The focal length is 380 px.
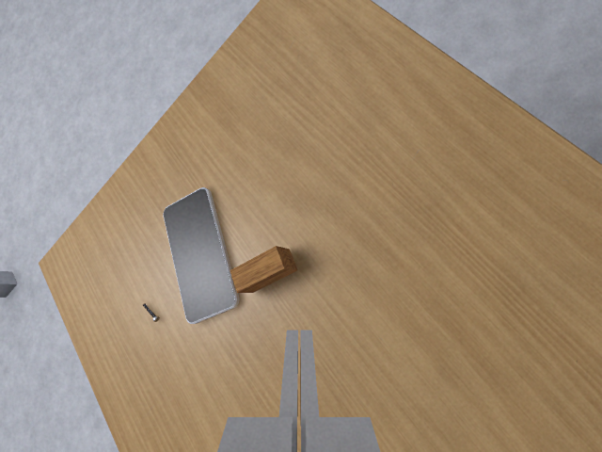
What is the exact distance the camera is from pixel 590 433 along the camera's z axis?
0.285m

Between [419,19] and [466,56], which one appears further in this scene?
[419,19]

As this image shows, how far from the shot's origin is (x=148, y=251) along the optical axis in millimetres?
494

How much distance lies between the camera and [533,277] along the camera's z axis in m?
0.316

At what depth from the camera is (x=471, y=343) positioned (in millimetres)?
326

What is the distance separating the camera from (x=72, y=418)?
4.367 feet

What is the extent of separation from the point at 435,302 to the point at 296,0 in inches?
15.28

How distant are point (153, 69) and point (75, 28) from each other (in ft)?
1.955

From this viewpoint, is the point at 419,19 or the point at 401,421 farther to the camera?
the point at 419,19

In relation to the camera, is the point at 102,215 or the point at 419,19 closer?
the point at 102,215

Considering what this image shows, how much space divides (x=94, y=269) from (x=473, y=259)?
0.485 meters

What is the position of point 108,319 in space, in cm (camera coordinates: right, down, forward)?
(-25.7, 12.5, 50.3)

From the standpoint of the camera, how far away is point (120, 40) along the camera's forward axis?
61.64 inches

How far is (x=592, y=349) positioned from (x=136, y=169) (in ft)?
1.777

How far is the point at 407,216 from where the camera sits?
36.6 cm

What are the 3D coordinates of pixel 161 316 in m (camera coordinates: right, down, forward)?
(-0.174, 0.113, 0.468)

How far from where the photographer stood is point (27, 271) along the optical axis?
5.140ft
